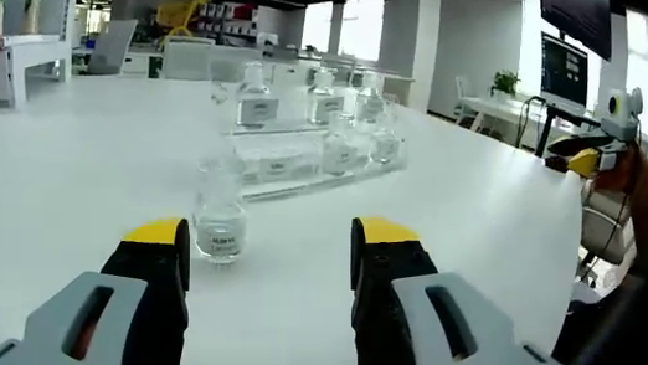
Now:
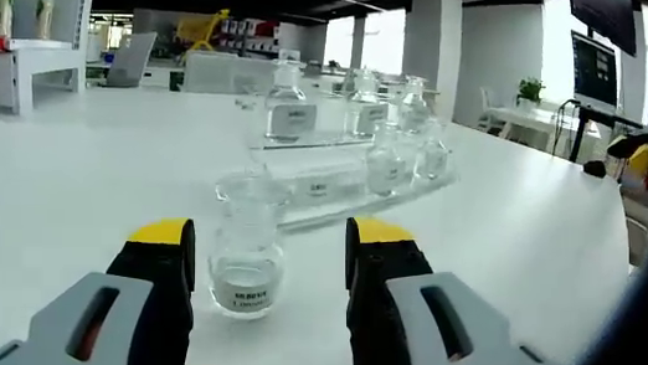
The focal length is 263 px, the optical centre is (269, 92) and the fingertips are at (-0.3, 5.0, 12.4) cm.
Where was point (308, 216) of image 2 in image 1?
[268, 190]
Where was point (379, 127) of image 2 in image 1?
[333, 117]
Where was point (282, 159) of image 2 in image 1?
[248, 143]
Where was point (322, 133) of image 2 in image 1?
[283, 121]
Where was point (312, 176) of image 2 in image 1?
[273, 158]
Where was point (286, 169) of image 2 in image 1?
[251, 151]
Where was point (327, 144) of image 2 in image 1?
[287, 131]
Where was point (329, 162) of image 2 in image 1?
[288, 145]
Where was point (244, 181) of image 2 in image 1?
[217, 160]
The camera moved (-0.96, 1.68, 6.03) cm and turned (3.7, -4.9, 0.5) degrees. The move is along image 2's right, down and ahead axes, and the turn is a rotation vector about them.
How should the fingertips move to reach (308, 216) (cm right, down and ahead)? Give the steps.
In image 1: (268, 190)
Lens distortion: too large to triangulate
Estimated depth ~ 23.5 cm
Right of the camera ~ 3.9 cm
Down from the camera ~ 12.2 cm
Offset = (right, down, depth) - fingertips = (3.9, 12.2, 23.5) - (-0.3, 5.0, 12.4) = (4.2, 7.2, 11.1) cm
Between the fingers? no
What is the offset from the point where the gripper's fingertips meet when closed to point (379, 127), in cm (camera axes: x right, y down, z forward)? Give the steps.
In image 1: (333, 117)
Lens distortion: too large to triangulate
Estimated depth ~ 30.2 cm
Right of the camera ~ 13.6 cm
Down from the camera ~ 4.3 cm
Offset = (right, down, depth) - fingertips = (13.6, 4.3, 30.2) - (-0.3, 5.0, 12.4) = (13.9, -0.7, 17.8) cm
Between the fingers? no
